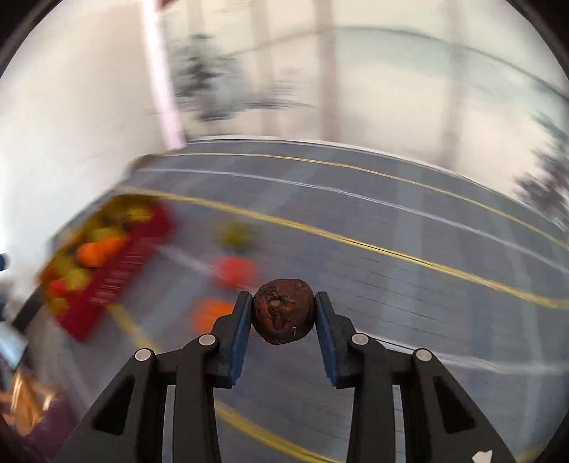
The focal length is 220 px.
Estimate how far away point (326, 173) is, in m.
0.400
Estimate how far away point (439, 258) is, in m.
0.219
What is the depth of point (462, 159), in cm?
57.6
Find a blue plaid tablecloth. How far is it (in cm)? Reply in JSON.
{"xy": [391, 267], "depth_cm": 22.0}
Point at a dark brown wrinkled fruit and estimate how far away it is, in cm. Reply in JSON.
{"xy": [283, 312], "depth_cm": 10.4}
